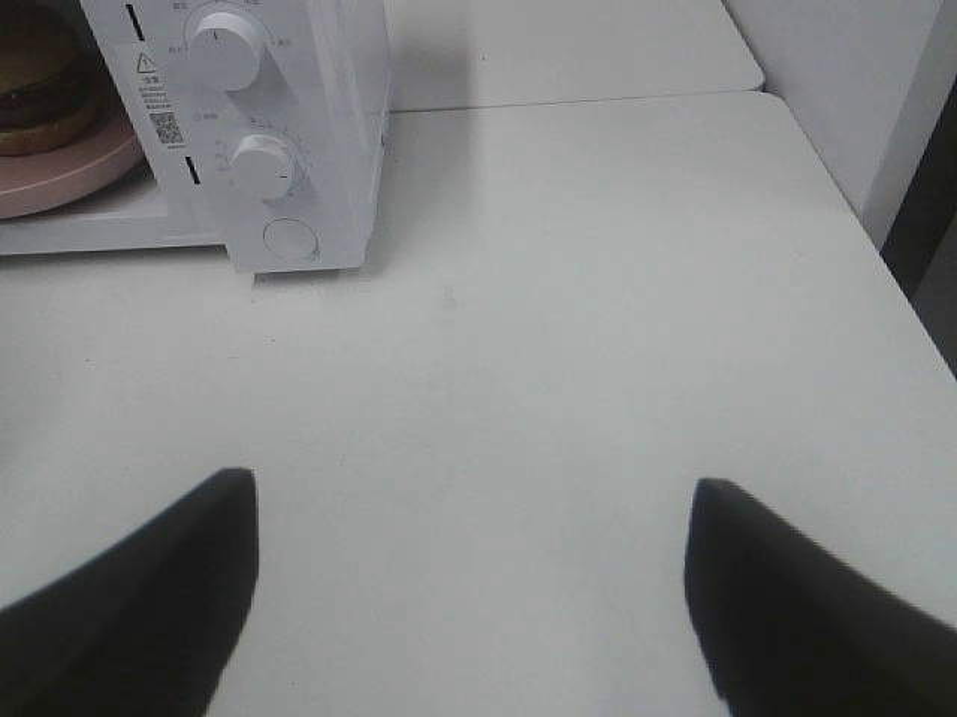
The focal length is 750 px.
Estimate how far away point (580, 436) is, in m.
0.432
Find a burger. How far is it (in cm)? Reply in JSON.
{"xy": [48, 78], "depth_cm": 54.1}
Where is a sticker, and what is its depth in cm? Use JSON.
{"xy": [135, 56], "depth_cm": 40.8}
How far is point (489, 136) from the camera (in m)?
0.657
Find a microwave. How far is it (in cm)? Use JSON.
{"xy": [250, 103], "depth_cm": 42.9}
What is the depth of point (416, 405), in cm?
45.4
